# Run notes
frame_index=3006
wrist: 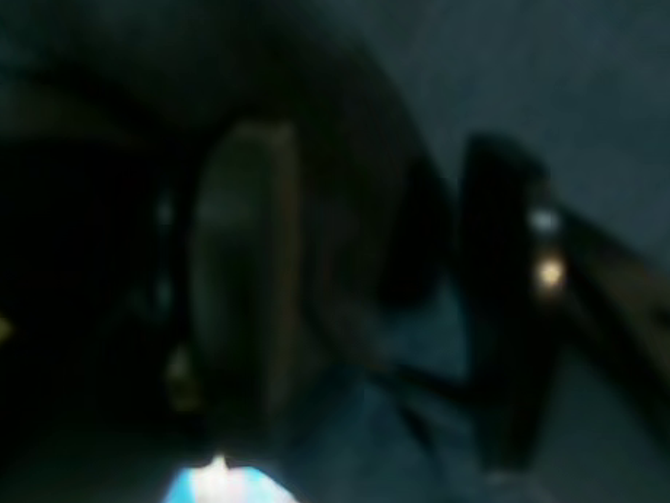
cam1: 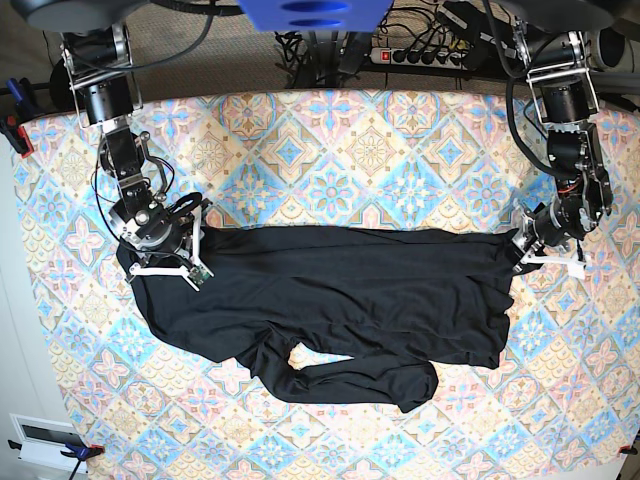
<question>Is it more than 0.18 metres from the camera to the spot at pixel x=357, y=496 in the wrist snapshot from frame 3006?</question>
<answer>No</answer>
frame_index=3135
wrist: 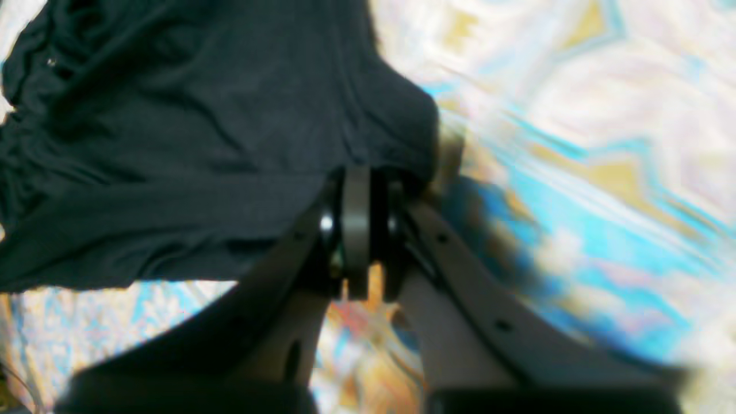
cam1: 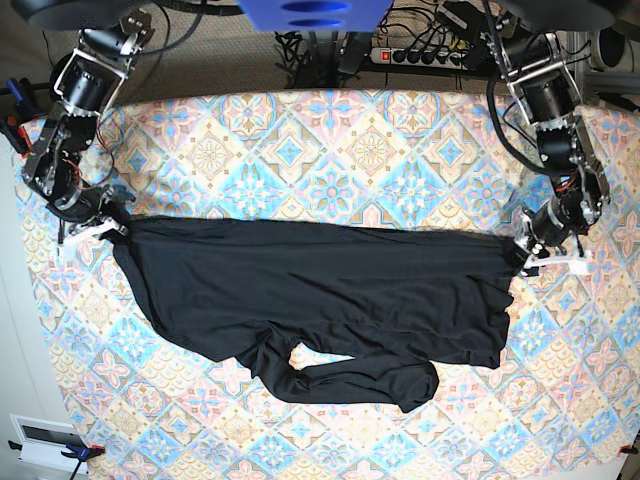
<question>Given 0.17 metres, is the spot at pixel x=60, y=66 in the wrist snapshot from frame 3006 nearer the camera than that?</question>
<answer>Yes</answer>
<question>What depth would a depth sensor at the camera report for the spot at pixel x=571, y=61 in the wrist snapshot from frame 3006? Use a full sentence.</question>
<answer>Along the camera's viewing axis, the spot at pixel x=571, y=61 in the wrist snapshot from frame 3006 is 0.146 metres out.</answer>
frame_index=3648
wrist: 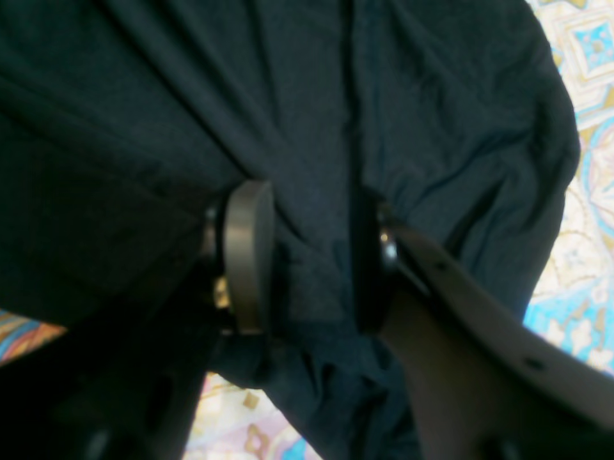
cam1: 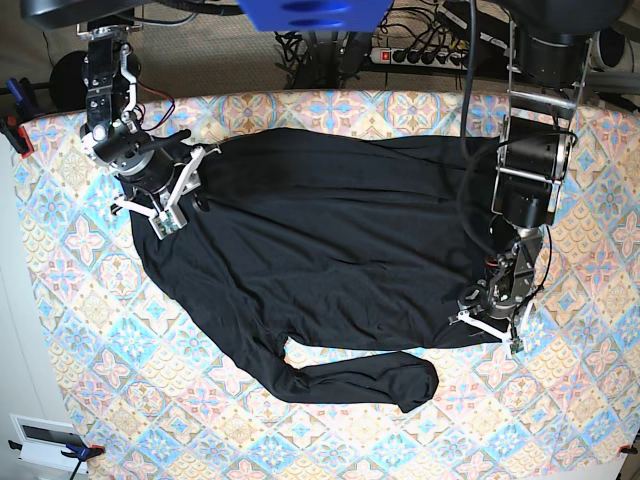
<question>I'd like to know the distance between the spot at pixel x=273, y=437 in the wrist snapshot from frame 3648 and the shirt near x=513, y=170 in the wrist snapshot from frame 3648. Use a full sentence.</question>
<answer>The segment joining the spot at pixel x=273, y=437 in the wrist snapshot from frame 3648 and the shirt near x=513, y=170 in the wrist snapshot from frame 3648 has a length of 0.205 metres.</answer>
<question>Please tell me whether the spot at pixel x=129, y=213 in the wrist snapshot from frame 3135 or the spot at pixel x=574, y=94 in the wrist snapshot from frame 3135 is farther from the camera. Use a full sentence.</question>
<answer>Out of the spot at pixel x=129, y=213 in the wrist snapshot from frame 3135 and the spot at pixel x=574, y=94 in the wrist snapshot from frame 3135, the one further from the camera is the spot at pixel x=129, y=213 in the wrist snapshot from frame 3135.</answer>
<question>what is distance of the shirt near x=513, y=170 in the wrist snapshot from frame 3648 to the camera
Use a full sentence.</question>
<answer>The camera sees the shirt near x=513, y=170 in the wrist snapshot from frame 3648 at a depth of 0.210 metres.</answer>
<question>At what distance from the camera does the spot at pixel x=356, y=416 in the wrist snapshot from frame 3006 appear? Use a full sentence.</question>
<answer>The spot at pixel x=356, y=416 in the wrist snapshot from frame 3006 lies at roughly 0.128 metres from the camera.</answer>
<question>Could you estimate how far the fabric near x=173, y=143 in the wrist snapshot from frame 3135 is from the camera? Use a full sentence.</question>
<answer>The range from the camera to the fabric near x=173, y=143 in the wrist snapshot from frame 3135 is 0.190 metres.</answer>
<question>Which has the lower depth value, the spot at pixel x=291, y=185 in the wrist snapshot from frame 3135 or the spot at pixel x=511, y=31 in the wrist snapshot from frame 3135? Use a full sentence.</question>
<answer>The spot at pixel x=291, y=185 in the wrist snapshot from frame 3135 and the spot at pixel x=511, y=31 in the wrist snapshot from frame 3135 differ in depth, and the closer of them is the spot at pixel x=511, y=31 in the wrist snapshot from frame 3135.</answer>
